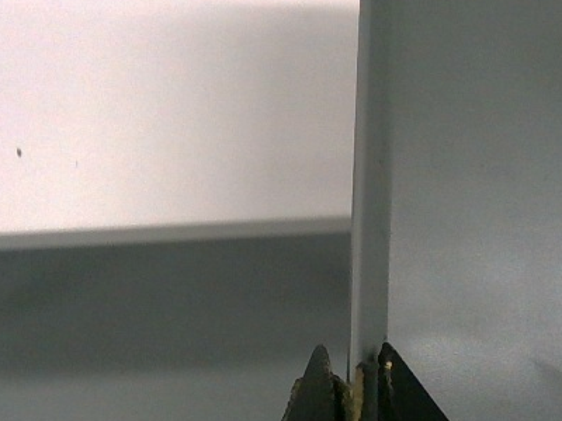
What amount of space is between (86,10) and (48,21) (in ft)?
0.06

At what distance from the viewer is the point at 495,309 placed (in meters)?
0.11

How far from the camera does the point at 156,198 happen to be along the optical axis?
25.2 cm

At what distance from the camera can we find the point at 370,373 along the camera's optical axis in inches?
3.39

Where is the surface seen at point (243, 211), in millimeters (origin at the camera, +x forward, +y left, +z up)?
(249, 16, 0)

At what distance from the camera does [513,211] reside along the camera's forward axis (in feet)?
0.38

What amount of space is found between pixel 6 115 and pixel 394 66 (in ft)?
0.67

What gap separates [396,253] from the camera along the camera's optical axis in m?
0.11

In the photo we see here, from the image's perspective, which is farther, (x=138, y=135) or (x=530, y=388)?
(x=138, y=135)

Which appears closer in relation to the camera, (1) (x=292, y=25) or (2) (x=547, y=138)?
(2) (x=547, y=138)

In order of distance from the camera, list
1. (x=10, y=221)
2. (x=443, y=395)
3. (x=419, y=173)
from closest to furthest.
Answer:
1. (x=443, y=395)
2. (x=419, y=173)
3. (x=10, y=221)

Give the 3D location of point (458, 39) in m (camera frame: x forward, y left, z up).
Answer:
(0.125, -0.039, 0.037)

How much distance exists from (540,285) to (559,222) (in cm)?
1.5

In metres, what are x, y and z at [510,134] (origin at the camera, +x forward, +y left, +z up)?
(0.120, -0.049, 0.016)

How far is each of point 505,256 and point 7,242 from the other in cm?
21.1

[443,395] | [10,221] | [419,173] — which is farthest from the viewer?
[10,221]

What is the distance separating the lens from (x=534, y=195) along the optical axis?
0.12 m

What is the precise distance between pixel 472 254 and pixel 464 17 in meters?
0.05

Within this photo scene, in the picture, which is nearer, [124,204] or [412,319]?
[412,319]

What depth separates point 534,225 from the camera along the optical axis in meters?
0.11

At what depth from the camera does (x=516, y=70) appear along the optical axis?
0.407 feet

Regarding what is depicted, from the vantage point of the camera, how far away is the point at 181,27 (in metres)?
0.28

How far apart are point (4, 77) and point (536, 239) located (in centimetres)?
24.8
